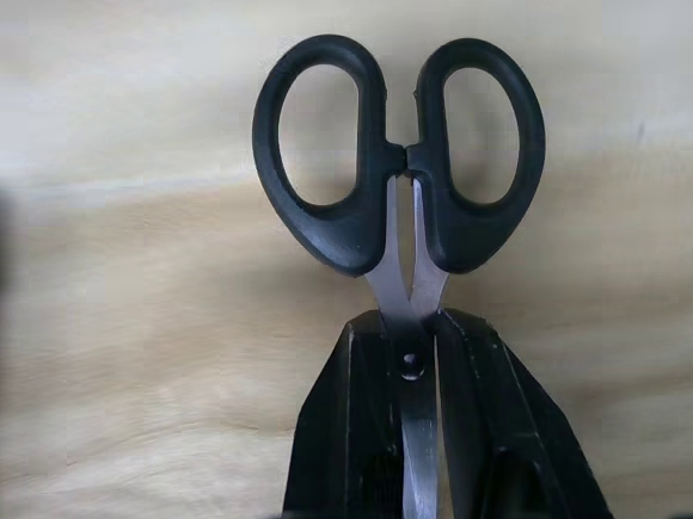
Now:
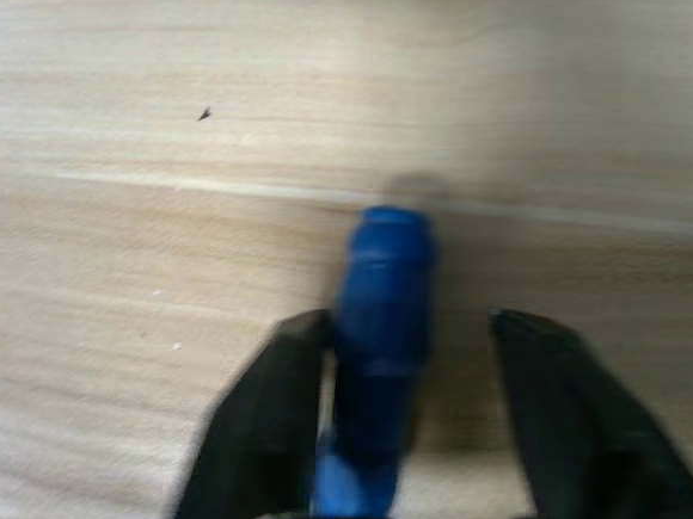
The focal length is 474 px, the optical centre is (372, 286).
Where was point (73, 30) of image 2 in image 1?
out of view
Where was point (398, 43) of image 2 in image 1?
out of view
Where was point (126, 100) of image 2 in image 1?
out of view
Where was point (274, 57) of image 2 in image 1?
out of view
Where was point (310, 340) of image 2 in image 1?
on the gripper
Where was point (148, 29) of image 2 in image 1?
out of view
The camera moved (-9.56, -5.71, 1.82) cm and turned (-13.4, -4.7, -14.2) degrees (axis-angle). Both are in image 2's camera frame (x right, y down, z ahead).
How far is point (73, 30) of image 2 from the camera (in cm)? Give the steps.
In image 1: out of view, so can't triangulate
Depth: about 12.2 cm
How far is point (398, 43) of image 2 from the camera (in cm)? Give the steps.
In image 1: out of view, so can't triangulate
Depth: about 11.7 cm
